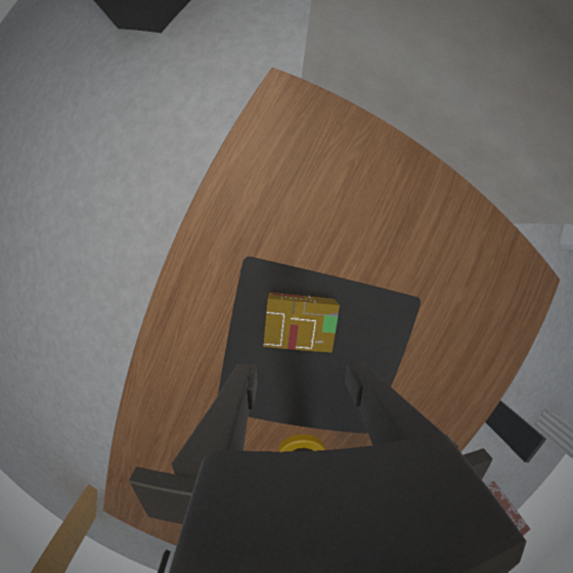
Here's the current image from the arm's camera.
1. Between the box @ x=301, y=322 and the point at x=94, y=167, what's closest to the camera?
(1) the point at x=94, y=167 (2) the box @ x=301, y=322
2
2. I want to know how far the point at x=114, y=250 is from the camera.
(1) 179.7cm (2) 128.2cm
2
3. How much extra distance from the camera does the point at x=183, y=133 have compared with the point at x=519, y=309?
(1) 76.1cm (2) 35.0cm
1
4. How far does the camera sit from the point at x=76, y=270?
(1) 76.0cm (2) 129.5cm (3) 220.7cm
2
